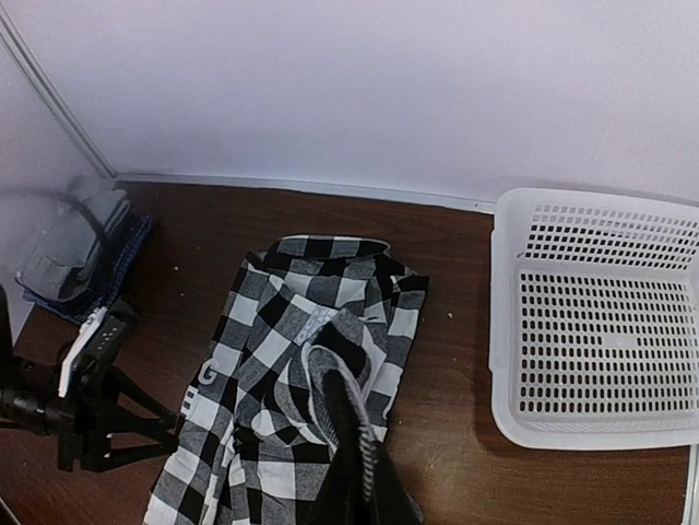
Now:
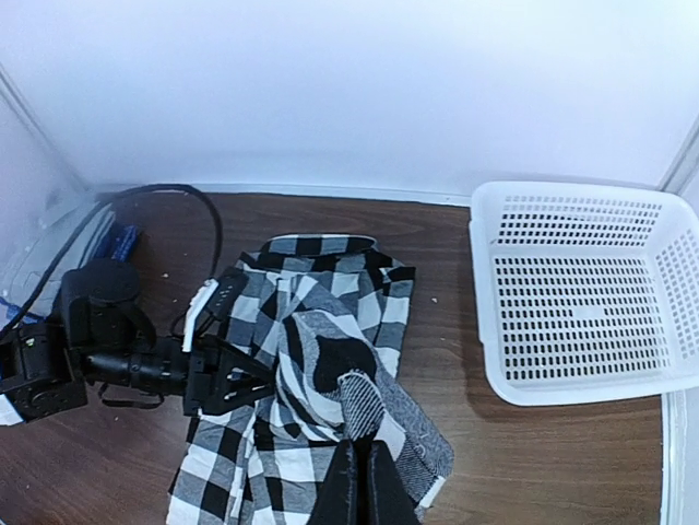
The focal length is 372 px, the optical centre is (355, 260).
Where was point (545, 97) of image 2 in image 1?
[583, 96]
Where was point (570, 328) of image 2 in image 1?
[597, 358]
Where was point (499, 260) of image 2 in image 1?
[526, 276]
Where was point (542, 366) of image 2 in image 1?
[561, 399]
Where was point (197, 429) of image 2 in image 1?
[181, 429]
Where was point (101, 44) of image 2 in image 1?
[121, 33]
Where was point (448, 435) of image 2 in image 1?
[447, 466]
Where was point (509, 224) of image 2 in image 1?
[538, 237]
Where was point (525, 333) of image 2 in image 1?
[547, 359]
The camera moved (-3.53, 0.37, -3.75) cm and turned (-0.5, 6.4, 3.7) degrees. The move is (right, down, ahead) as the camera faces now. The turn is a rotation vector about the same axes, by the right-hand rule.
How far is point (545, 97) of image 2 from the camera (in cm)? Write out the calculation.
Match in image 1: (583, 96)
Lens distortion: too large to triangulate
Depth ≈ 39.5 cm
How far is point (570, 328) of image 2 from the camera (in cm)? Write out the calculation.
Match in image 1: (597, 358)
Lens distortion: too large to triangulate
Depth ≈ 41.7 cm
